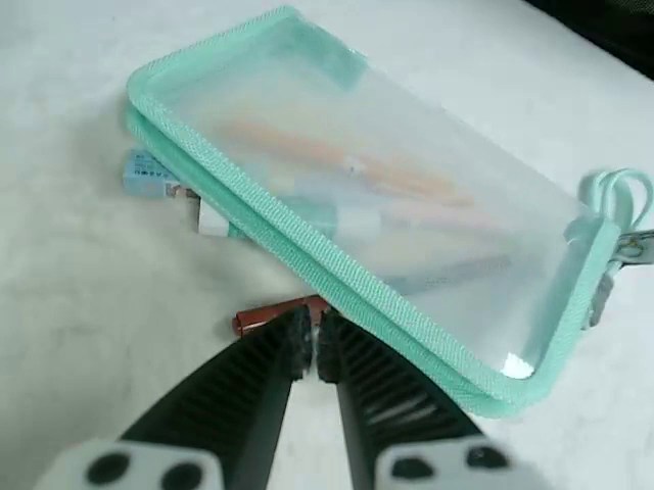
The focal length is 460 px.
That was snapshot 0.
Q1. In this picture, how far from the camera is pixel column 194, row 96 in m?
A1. I'd say 0.237 meters.

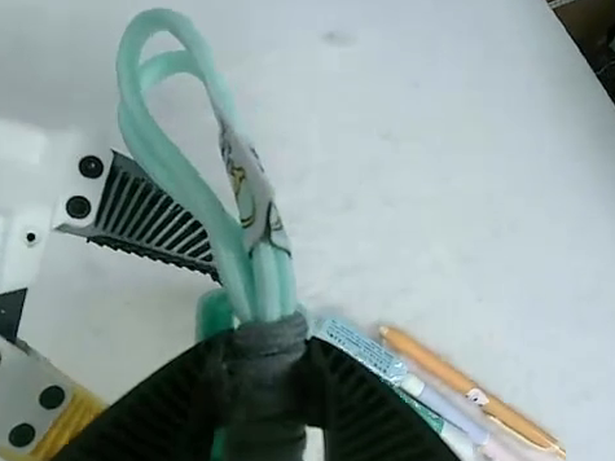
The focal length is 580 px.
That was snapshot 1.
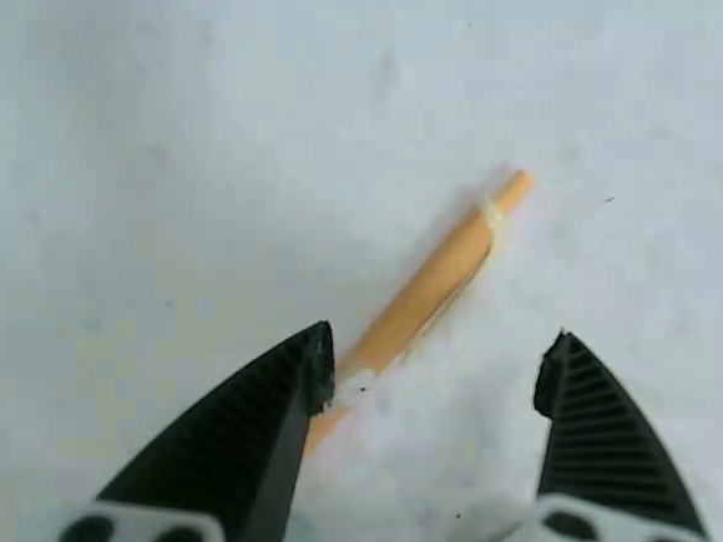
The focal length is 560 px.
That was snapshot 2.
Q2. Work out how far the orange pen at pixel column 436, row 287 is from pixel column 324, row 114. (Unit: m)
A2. Roughly 0.063 meters.

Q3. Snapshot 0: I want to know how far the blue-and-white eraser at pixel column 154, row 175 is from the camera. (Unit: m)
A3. Close to 0.197 meters.

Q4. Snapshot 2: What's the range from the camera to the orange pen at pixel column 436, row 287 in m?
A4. Close to 0.166 meters.

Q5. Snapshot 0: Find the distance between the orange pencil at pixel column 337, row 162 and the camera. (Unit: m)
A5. It's roughly 0.244 meters from the lens.

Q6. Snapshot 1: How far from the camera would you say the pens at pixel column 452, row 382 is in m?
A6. 0.338 meters or so.

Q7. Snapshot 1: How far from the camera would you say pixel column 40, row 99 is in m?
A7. Looks like 0.326 meters.

